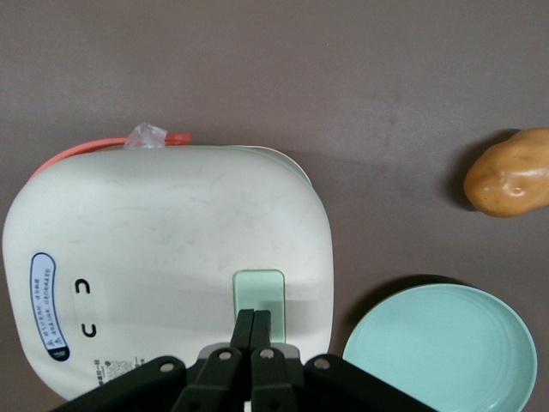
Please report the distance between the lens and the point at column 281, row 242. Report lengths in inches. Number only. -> 6.3
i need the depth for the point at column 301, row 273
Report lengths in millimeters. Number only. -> 165
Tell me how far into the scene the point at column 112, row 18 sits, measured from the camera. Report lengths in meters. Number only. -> 0.325
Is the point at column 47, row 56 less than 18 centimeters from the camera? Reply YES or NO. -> NO.
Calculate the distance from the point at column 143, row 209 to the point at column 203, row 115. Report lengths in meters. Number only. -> 0.198
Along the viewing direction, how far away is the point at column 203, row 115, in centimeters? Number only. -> 33.6
